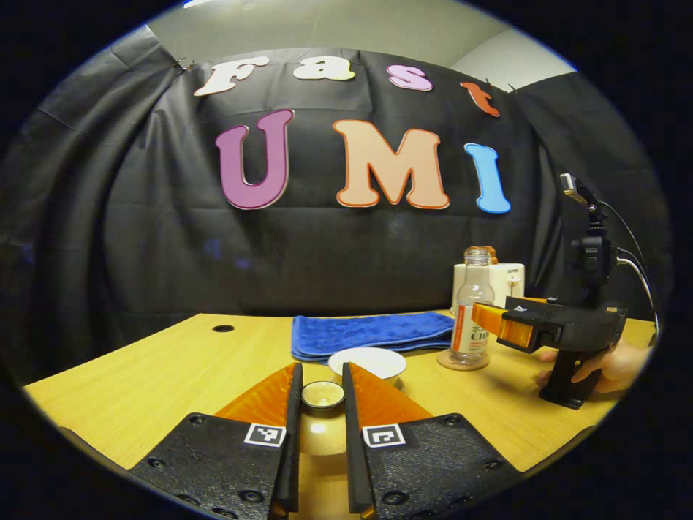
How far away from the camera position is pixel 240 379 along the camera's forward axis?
0.258 metres

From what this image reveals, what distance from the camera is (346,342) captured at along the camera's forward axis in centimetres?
38.0

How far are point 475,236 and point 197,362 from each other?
815 millimetres

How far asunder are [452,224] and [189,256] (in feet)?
2.631

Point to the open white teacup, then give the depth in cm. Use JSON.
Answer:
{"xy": [367, 360], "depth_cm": 25.6}

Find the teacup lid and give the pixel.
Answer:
(322, 432)

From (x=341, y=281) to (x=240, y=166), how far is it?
47.4cm

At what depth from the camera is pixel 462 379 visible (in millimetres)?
258

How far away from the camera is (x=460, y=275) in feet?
2.029

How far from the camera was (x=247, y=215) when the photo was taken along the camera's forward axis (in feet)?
1.999

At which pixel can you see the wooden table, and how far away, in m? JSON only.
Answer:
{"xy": [149, 383], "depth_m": 0.179}

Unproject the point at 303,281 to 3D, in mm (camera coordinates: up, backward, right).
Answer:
(-69, -649, -119)

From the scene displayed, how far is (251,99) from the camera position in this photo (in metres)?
0.577

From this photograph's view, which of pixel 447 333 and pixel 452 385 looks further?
pixel 447 333

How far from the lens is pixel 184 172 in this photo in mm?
555

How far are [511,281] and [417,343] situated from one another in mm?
288

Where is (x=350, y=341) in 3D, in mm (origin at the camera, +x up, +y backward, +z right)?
(-158, -386, 8)

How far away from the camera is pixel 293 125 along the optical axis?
595 millimetres

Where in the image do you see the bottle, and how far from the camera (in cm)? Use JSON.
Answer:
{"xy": [465, 308], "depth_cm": 31.0}

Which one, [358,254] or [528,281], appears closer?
[358,254]

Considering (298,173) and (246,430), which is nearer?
(246,430)
